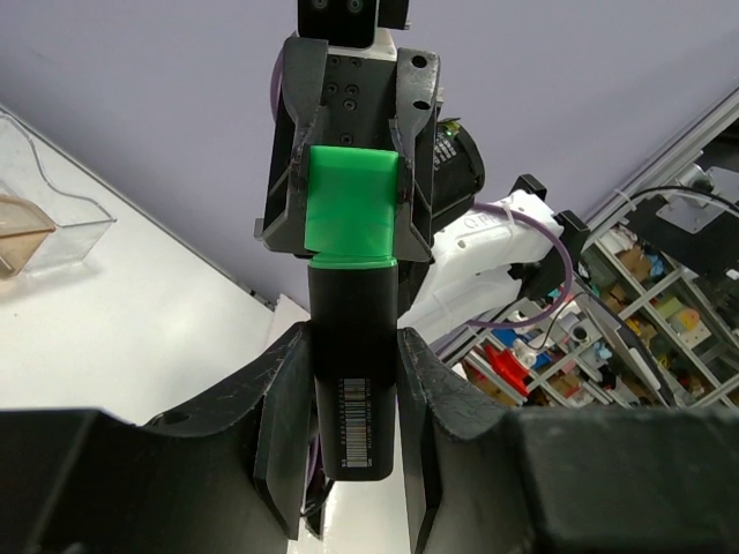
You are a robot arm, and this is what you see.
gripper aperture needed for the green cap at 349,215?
2.6 cm.
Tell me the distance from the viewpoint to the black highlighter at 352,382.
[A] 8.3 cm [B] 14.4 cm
[B]
